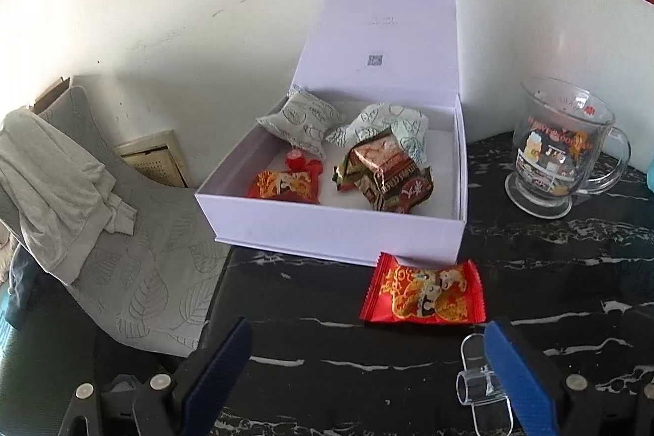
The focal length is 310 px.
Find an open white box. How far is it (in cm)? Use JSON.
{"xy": [330, 233], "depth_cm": 22.9}
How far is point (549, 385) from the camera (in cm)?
6.6
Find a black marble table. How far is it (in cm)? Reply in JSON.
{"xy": [330, 382], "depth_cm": 18.4}
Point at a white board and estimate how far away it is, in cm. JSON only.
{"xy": [569, 29], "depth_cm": 25.8}
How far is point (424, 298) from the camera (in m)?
0.20
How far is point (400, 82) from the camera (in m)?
0.35
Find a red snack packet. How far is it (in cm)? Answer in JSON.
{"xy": [425, 293], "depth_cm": 20.5}
